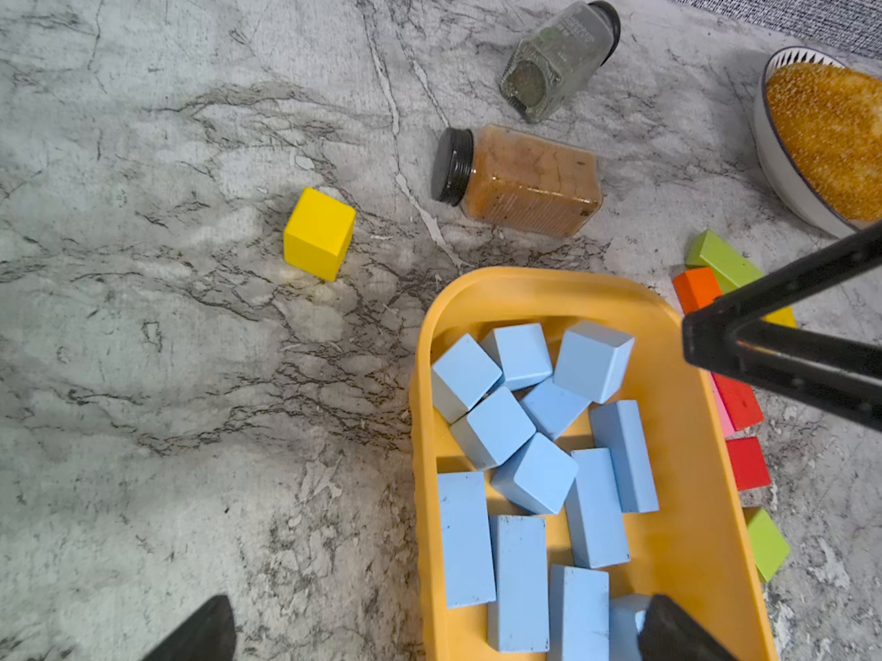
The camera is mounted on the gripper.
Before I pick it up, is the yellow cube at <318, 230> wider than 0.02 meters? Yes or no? yes
